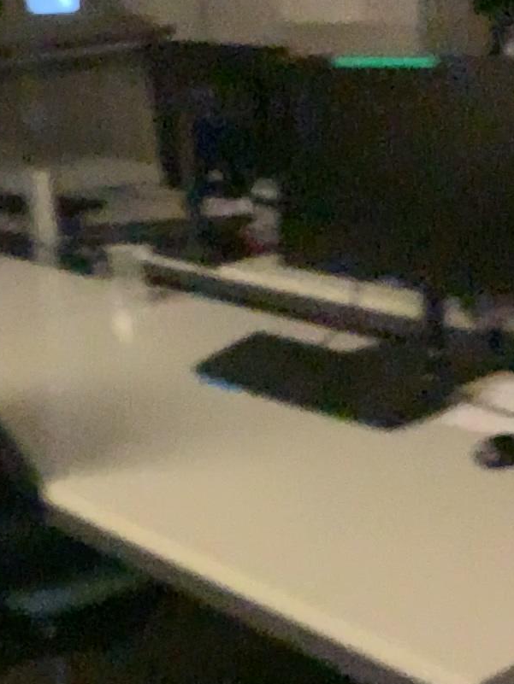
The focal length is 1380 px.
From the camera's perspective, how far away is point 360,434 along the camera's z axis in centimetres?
205

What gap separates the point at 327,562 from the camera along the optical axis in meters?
1.65

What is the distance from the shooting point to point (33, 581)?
2222mm

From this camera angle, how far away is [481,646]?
145 centimetres

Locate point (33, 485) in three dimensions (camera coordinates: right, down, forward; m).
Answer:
(-0.32, 0.20, 1.95)

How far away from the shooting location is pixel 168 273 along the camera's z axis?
305 cm

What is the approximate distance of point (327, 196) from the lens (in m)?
2.35

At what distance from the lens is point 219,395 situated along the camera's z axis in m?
2.24

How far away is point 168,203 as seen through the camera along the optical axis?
3725 millimetres

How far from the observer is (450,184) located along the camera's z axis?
2.15 m
